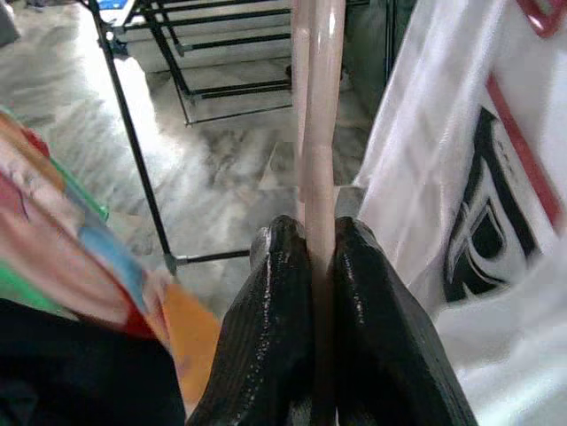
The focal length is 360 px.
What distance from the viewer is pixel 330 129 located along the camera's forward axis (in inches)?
3.19

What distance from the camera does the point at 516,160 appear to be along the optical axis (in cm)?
24.8

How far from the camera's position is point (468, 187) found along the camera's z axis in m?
0.301

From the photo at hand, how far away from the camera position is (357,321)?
0.197ft

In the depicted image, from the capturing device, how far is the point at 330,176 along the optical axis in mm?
83

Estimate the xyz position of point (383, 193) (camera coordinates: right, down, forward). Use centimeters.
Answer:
(13.0, -2.1, 46.9)

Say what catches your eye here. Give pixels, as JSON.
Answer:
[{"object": "pink hanger", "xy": [317, 106]}]

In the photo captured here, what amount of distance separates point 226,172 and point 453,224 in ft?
3.211

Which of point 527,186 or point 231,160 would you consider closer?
point 527,186

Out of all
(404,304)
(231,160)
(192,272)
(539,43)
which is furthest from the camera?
(231,160)

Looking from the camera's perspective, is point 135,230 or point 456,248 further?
point 135,230

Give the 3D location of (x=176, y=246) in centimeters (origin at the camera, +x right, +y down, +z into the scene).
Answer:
(-30.2, 10.2, 101.6)

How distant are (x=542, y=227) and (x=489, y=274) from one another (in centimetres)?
5.9

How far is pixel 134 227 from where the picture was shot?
3.491 ft

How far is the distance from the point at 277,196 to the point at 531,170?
0.921m

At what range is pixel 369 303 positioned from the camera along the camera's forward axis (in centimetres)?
6.2

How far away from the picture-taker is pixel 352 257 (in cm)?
7.0

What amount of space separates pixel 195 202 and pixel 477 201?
3.127 feet
